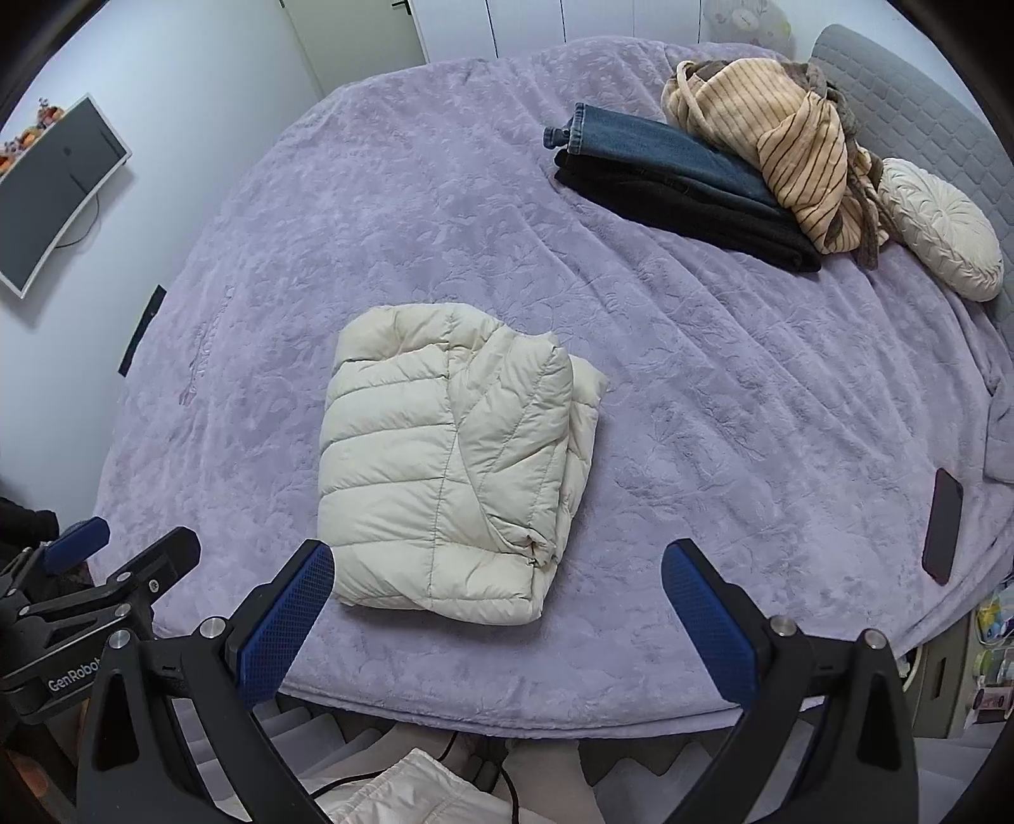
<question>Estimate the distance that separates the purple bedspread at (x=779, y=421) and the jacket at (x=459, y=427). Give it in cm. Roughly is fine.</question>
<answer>36cm</answer>
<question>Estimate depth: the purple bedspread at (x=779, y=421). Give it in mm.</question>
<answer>363mm</answer>
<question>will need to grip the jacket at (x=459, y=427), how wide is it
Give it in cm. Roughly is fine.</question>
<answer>23cm</answer>
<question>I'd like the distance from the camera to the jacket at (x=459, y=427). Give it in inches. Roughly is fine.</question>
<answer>12in</answer>
